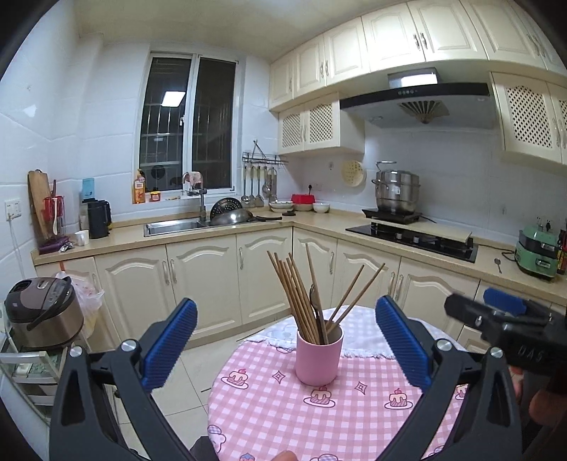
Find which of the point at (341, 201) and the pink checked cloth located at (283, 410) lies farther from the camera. point at (341, 201)
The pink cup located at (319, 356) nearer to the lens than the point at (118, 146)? yes
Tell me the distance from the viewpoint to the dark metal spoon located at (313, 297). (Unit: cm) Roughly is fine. 39
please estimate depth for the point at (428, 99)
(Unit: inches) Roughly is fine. 29
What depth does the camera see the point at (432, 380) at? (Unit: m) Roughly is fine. 0.05
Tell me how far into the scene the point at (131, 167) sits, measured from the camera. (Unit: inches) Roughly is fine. 50
